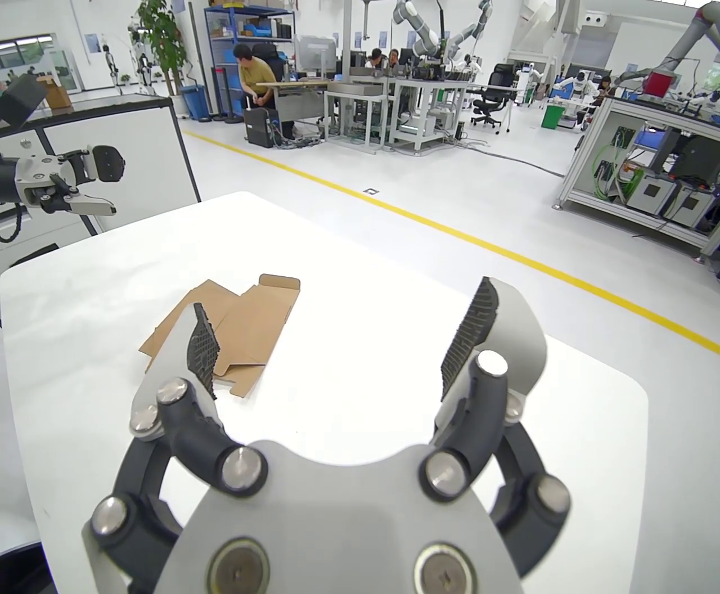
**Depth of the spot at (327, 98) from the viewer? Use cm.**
roughly 354.4 centimeters

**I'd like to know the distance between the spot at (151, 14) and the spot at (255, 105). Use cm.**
roughly 235.5 centimeters

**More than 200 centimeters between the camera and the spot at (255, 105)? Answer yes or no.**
yes

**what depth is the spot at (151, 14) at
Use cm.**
roughly 365.8 centimeters

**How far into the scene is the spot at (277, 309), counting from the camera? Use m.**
roughly 0.443 meters

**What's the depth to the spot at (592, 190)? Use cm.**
roughly 218.4 centimeters

